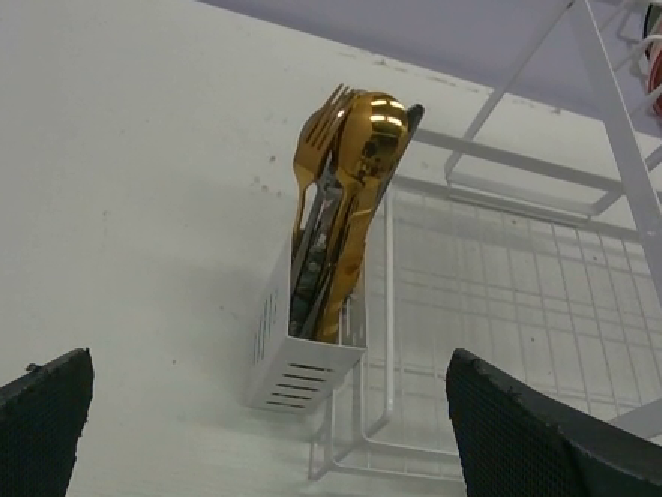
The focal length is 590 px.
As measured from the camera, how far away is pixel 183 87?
0.577 metres

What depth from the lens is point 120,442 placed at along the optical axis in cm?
37.5

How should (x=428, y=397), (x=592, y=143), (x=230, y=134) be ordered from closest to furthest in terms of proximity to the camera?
(x=428, y=397)
(x=230, y=134)
(x=592, y=143)

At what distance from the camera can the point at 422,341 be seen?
497 mm

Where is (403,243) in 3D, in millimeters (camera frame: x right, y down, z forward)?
(66, -3, 551)

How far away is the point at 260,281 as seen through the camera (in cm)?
48.0

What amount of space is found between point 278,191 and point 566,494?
18.73 inches

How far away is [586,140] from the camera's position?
0.738 meters

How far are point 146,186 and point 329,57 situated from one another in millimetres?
284

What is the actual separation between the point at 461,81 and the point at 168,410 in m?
0.526

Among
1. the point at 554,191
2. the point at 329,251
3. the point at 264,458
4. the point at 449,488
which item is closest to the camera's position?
the point at 329,251

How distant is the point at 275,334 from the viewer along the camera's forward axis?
360mm

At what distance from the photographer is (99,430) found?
37.5cm

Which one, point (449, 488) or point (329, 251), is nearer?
point (329, 251)

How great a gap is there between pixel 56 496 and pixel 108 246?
0.355 meters

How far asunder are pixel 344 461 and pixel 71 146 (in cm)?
34.7

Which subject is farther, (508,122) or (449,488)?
(508,122)

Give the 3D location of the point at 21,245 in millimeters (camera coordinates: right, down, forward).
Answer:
(-236, -3, 432)

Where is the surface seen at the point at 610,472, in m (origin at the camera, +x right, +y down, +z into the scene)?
(0.034, 0.027, 0.071)

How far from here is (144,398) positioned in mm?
397

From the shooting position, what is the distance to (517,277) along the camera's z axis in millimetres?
573

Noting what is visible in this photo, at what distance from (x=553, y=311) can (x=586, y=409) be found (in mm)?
96

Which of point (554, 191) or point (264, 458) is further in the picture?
point (554, 191)
